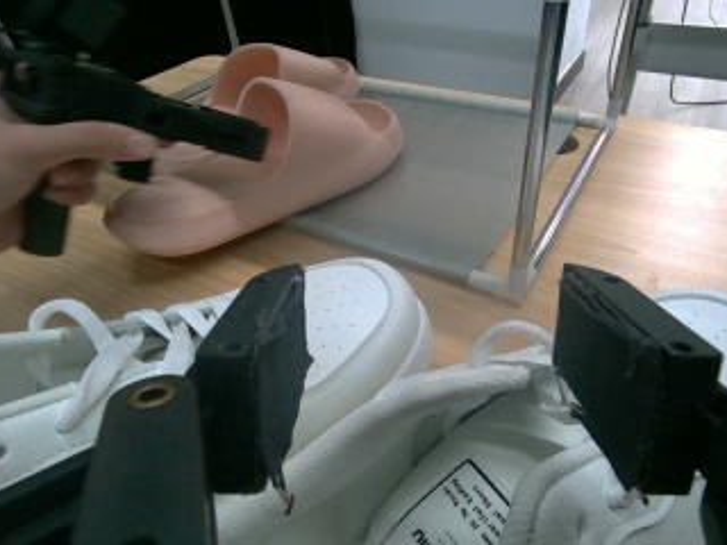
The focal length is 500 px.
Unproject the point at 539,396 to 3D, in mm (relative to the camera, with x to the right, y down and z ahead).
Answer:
(54, 38, 148)

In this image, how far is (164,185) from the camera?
0.348m

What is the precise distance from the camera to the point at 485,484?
152 millimetres

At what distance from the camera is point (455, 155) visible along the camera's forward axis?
0.435m

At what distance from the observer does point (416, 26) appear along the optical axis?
1.753m

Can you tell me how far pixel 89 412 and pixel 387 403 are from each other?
93 mm

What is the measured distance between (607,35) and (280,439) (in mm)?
2989

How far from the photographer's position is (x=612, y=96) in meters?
0.442

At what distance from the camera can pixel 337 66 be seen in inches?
20.03

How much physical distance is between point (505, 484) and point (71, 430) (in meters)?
0.132

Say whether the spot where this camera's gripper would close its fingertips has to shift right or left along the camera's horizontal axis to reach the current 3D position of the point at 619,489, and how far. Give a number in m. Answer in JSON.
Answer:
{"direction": "right", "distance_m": 0.046}

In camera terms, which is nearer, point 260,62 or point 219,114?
point 219,114

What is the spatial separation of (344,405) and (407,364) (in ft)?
0.129

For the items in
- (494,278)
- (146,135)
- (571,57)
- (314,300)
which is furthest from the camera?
(571,57)

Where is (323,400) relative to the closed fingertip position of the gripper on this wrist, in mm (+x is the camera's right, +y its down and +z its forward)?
(-31, 45, 88)

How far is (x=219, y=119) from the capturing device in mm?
298

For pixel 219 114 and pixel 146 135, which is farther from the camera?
pixel 219 114

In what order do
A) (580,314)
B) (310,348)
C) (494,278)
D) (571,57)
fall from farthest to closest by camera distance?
(571,57) > (494,278) > (310,348) > (580,314)

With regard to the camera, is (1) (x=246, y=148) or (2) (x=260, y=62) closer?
(1) (x=246, y=148)

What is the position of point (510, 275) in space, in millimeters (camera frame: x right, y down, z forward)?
(87, 2, 288)

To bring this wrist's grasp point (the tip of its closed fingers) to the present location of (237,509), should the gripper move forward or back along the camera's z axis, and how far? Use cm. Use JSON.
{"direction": "forward", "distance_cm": 2.9}

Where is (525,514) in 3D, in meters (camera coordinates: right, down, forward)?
(0.034, 0.050, 0.100)

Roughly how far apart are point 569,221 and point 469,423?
0.229 m

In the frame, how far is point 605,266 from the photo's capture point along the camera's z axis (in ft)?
1.022

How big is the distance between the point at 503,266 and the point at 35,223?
0.278 meters

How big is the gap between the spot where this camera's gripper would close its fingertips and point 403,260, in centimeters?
22.0

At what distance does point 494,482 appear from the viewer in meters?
0.152
